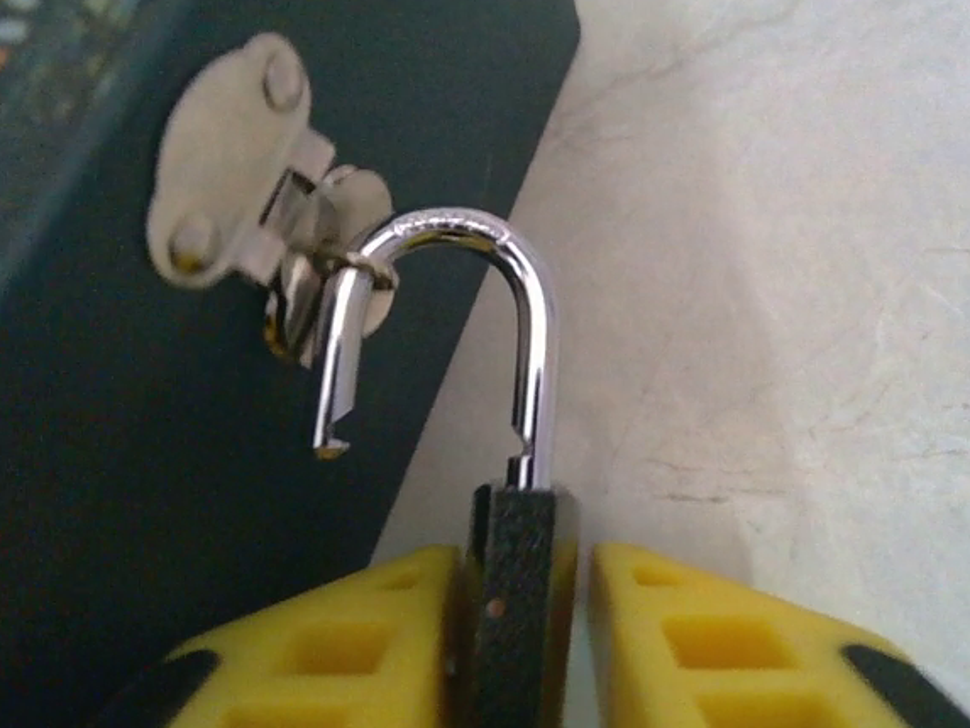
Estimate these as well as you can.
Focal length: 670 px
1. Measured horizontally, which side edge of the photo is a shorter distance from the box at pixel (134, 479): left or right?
left
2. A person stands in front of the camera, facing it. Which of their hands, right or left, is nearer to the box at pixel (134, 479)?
right
